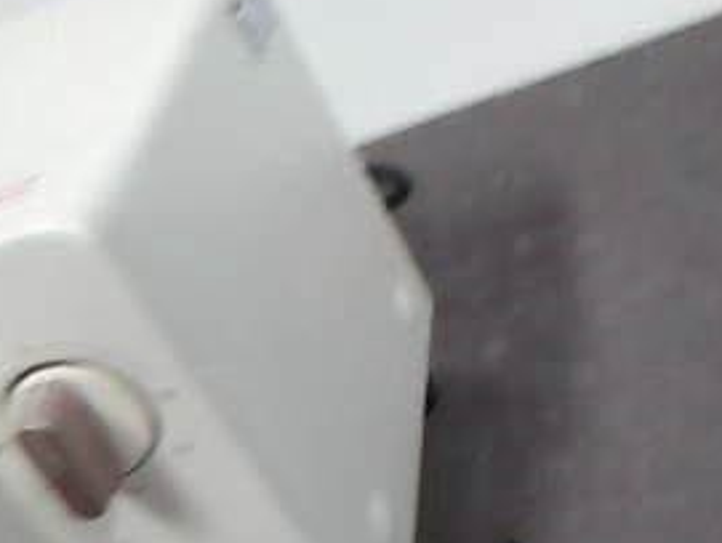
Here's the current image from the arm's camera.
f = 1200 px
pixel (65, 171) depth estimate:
293 mm
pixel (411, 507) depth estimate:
402 mm
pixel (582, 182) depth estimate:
606 mm
